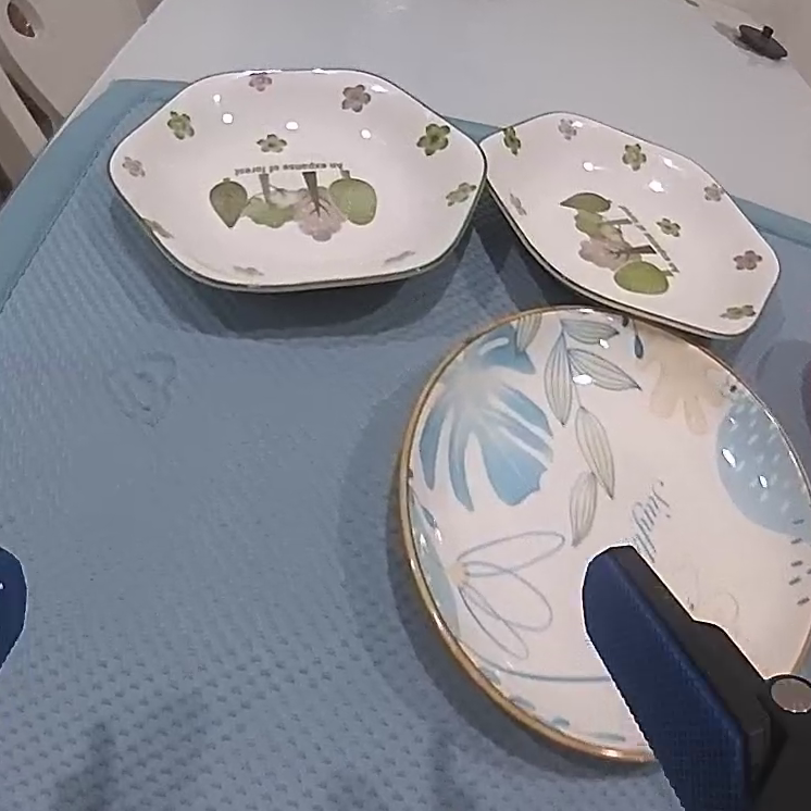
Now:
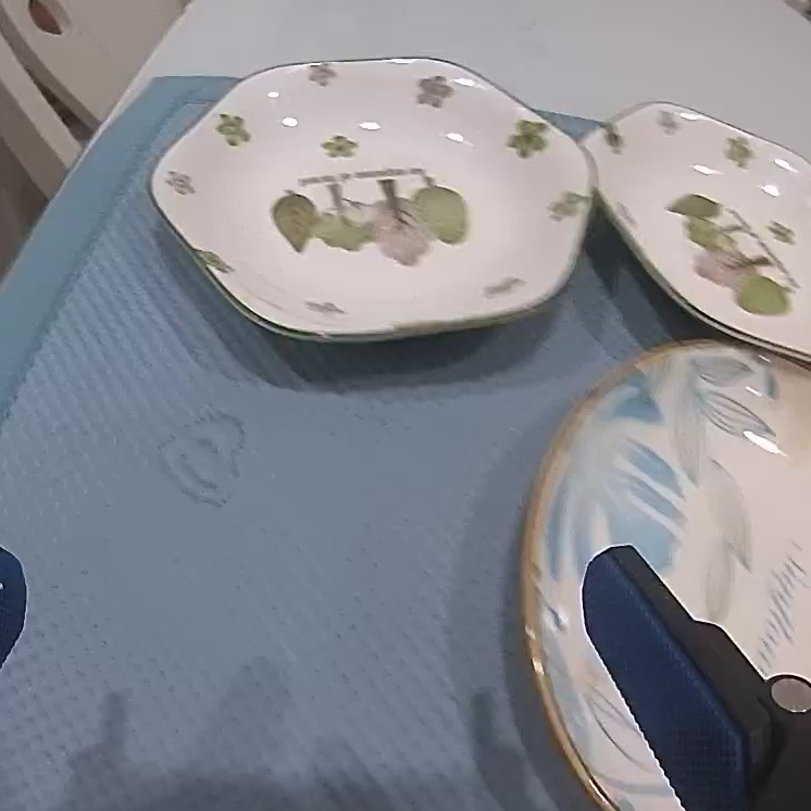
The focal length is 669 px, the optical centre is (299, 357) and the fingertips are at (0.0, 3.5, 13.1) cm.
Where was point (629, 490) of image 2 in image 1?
[502, 424]
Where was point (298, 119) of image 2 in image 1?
[235, 117]
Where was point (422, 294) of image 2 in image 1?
[331, 261]
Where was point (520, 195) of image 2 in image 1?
[422, 185]
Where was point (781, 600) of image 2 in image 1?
[644, 526]
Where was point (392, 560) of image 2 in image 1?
[295, 470]
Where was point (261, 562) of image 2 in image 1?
[186, 470]
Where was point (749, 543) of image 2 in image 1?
[614, 476]
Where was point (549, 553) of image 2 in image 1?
[424, 466]
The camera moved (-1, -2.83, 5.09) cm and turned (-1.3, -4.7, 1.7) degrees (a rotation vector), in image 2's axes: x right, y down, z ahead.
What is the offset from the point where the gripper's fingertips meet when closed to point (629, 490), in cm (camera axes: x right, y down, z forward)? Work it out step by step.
In image 1: (502, 424)
Lens distortion: too large to triangulate
Depth by eye: about 21.7 cm
Right of the camera: about 11.9 cm
Down from the camera: about 4.8 cm
Offset = (right, down, depth) - fingertips = (11.9, 4.8, 21.7) - (0.0, 3.5, 13.1) = (11.9, 1.3, 8.6) cm
Between the fingers? no
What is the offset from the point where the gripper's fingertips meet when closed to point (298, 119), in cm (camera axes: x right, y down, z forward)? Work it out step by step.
In image 1: (235, 117)
Lens distortion: too large to triangulate
Depth by eye: about 33.0 cm
Right of the camera: about -0.1 cm
Down from the camera: about -12.3 cm
Offset = (right, down, depth) - fingertips = (-0.1, -12.3, 33.0) - (0.0, 3.5, 13.1) = (-0.1, -15.8, 19.9) cm
Between the fingers? no
